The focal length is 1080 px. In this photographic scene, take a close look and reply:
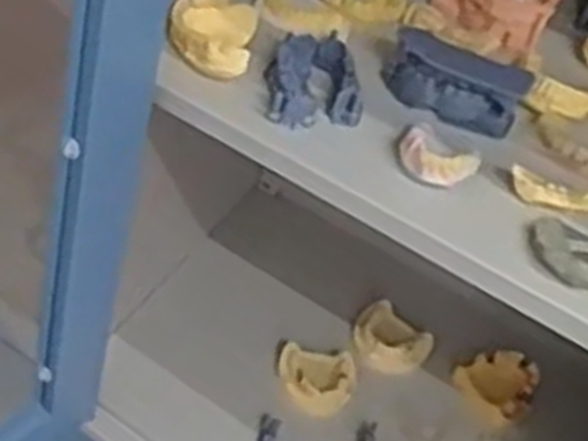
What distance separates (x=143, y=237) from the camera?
3.885 ft

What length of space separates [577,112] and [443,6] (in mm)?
133

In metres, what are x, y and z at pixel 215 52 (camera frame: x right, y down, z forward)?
(-0.054, -0.116, 0.745)

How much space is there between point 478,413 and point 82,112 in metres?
0.568

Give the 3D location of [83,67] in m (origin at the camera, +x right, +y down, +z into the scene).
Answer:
(-0.131, -0.096, 0.665)

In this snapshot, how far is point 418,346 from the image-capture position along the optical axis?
1.127 metres

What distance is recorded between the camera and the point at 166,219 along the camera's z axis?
117.7 centimetres

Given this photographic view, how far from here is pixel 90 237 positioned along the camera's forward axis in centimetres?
79.7

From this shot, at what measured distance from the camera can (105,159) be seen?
0.741 meters

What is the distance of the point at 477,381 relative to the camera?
3.666 ft

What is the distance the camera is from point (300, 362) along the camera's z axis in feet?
3.511

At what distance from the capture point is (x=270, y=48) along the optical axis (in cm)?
76.4

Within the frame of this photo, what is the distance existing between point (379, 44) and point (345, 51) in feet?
0.110

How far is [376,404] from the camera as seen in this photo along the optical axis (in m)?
1.078

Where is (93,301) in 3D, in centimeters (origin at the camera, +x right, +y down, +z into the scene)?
(-16.0, 6.5, 85.7)

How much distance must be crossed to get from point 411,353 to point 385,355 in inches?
1.05
